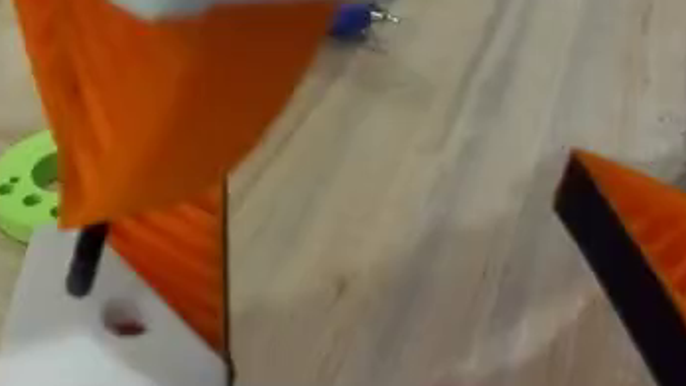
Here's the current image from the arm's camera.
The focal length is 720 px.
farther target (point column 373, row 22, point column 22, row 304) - Point column 373, row 22
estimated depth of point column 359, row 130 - 49 centimetres
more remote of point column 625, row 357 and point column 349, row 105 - Point column 349, row 105
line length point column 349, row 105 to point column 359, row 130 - 3 centimetres
